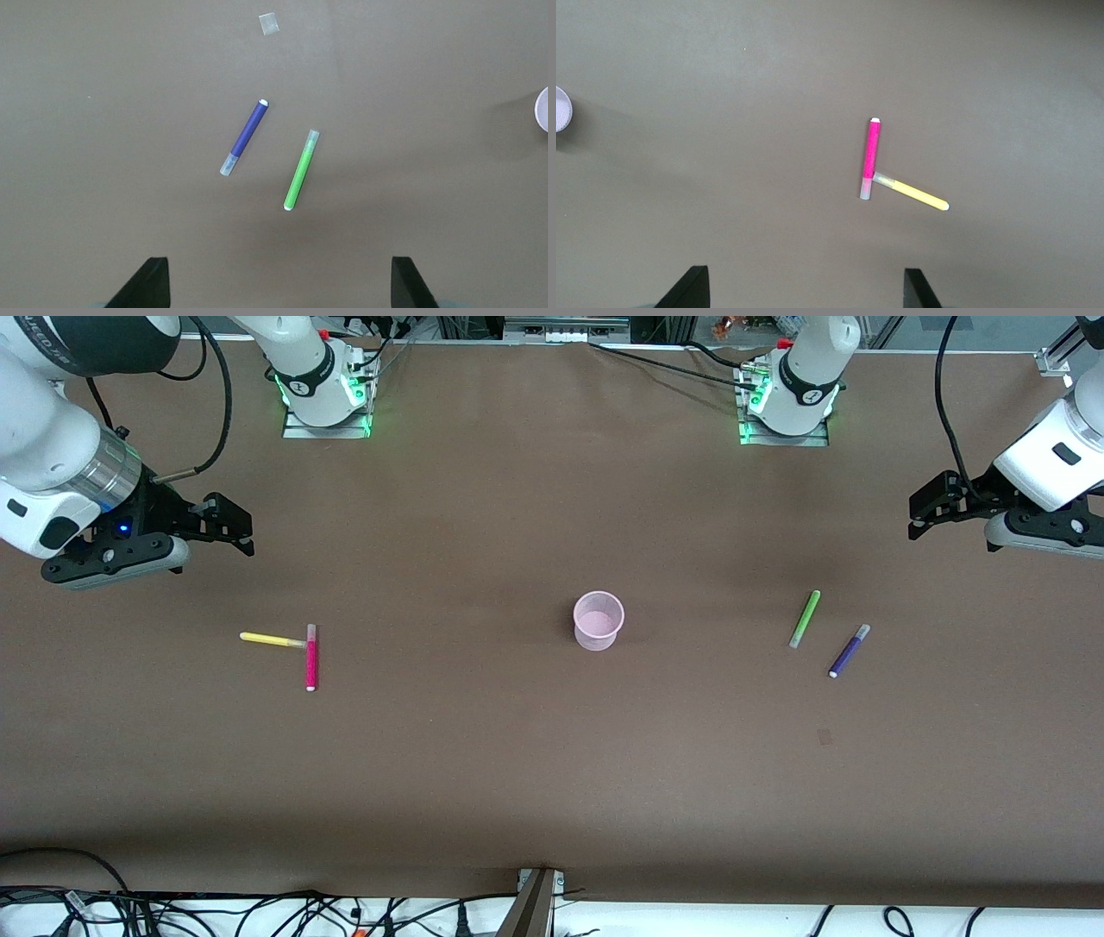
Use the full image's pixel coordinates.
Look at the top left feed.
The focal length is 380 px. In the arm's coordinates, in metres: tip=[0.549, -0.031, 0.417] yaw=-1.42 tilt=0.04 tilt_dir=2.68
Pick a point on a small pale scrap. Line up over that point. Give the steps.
Small pale scrap: pixel (270, 24)
Going straight down, the gripper lands at: (304, 130)
Offset right in the image ≈ -0.049 m
Offset up in the image ≈ 0.159 m
Image right, in the arm's axes = (cos(yaw), sin(yaw)) = (cos(-1.42), sin(-1.42)) = (0.150, -0.989)
Image up, in the arm's axes = (-sin(yaw), cos(yaw)) = (0.989, 0.150)
Move = offset right × image right + offset up × image up = -0.049 × (0.150, -0.989) + 0.159 × (0.989, 0.150) = (0.150, 0.072) m
Target = tip + move = (0.549, -0.031) + (0.150, 0.072) = (0.699, 0.041) m
Distance to move = √(0.150² + 0.072²) = 0.166 m
Lined up to begin with (within 0.02 m)? 0.166 ≥ 0.02, so no
